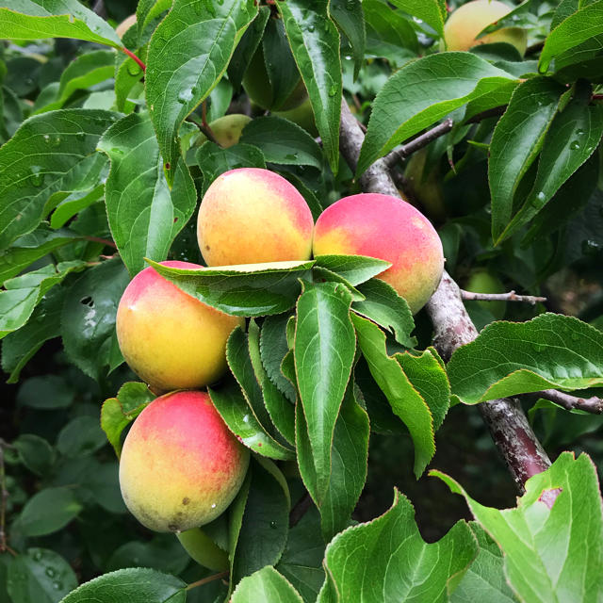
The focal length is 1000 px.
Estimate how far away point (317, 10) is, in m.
0.369
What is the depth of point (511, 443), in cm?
33.6
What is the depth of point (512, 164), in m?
0.379
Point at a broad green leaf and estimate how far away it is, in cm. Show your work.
Pixel: (322, 369)
Endpoints: (318, 503), (326, 283)
Apparent size = √((326 − 318)² + (503 − 283)²) = 220 px
Actual size ≈ 6.8 cm
Depth = focal length × actual size / apparent size = 1000 × 6.8 / 220 = 30.9 cm
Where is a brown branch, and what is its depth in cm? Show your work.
Pixel: (455, 331)
Endpoints: (342, 102), (531, 475)
Apparent size = √((531 − 342)² + (475 − 102)²) = 418 px
Actual size ≈ 15.1 cm
Depth = focal length × actual size / apparent size = 1000 × 15.1 / 418 = 36.1 cm
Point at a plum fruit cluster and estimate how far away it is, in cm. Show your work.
Pixel: (196, 332)
Endpoints: (122, 493), (351, 196)
Apparent size = √((351 − 122)² + (493 − 196)²) = 375 px
Actual size ≈ 12.7 cm
Depth = focal length × actual size / apparent size = 1000 × 12.7 / 375 = 33.9 cm
